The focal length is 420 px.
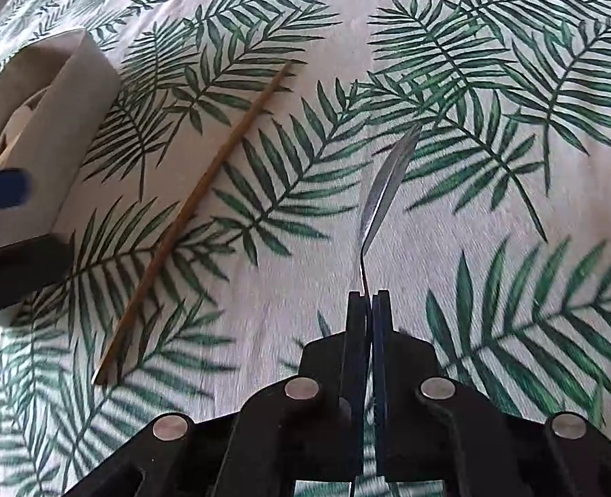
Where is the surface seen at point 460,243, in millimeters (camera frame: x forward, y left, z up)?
(162, -63, 1)

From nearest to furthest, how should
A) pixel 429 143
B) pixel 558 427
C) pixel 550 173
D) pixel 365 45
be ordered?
pixel 558 427 < pixel 550 173 < pixel 429 143 < pixel 365 45

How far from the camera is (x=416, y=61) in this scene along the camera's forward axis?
209 mm

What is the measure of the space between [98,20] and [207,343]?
37.0 cm

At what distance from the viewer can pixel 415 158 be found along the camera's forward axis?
184 millimetres

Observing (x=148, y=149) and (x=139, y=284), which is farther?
(x=148, y=149)

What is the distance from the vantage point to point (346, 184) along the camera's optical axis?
189 millimetres

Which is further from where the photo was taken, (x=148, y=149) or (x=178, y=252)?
(x=148, y=149)

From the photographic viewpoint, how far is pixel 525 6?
8.11 inches

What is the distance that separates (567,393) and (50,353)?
0.249 metres

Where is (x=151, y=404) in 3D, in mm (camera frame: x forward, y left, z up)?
(172, 71, -71)

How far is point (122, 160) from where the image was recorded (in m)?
0.241

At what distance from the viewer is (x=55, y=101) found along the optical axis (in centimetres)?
22.0

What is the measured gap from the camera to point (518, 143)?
0.172m

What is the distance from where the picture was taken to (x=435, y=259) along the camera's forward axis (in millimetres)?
163

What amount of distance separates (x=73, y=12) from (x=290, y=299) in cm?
46.8

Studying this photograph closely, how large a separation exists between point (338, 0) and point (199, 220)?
177 millimetres
